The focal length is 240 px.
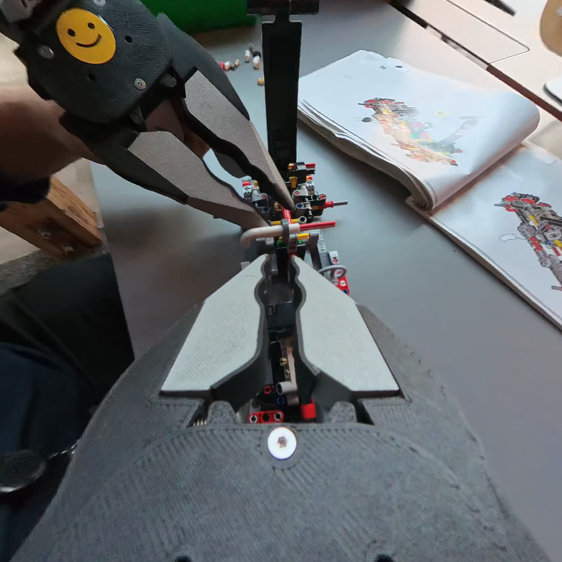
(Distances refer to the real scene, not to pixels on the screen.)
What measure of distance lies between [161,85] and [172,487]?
0.625 feet

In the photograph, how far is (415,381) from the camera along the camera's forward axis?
0.219ft

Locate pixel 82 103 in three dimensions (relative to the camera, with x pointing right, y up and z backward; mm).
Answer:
(-107, 95, -126)

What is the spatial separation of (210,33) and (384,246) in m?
0.48

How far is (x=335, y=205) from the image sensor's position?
25.9cm

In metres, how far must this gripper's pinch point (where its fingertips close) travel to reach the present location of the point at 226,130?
0.09

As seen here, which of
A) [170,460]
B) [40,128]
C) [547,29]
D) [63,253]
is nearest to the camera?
[170,460]

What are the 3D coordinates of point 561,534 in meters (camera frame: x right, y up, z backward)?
(0.181, -0.164, -0.152)

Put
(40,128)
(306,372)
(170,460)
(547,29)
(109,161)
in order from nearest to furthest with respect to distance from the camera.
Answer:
1. (170,460)
2. (306,372)
3. (109,161)
4. (40,128)
5. (547,29)

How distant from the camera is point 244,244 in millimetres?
176

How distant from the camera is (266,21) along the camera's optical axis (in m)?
0.14

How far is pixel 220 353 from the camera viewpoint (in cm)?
7.4

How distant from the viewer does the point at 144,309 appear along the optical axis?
0.690 feet

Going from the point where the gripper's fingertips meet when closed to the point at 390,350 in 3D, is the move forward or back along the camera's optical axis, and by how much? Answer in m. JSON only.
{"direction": "back", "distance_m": 0.077}

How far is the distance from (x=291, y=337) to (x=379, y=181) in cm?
21.7

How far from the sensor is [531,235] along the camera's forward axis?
9.40 inches

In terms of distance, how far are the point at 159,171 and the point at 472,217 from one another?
29.3 cm

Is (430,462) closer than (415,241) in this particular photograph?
Yes

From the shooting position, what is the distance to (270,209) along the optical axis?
21.8 centimetres

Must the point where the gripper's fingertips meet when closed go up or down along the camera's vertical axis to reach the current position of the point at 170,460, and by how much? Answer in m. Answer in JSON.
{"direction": "down", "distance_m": 0.050}

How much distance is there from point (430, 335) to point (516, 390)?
0.235ft

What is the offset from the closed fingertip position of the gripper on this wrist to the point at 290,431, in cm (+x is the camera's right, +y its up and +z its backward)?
(0.3, -4.7, 10.1)

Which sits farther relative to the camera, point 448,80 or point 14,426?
point 448,80

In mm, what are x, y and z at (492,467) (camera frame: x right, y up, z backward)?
(149, -131, -166)

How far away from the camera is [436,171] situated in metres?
0.24

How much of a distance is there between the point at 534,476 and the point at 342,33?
620 mm

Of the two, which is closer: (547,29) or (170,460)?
(170,460)
